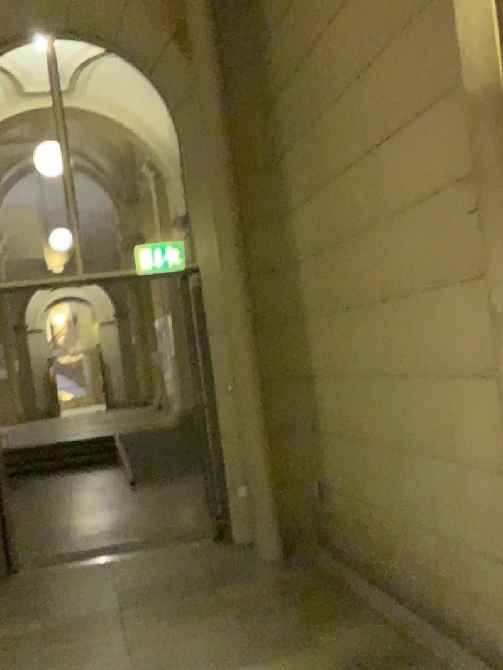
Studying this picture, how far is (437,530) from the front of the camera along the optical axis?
482 cm

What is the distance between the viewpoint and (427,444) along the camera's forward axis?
4887mm

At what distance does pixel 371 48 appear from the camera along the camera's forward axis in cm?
503

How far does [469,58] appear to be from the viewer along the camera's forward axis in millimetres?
3550
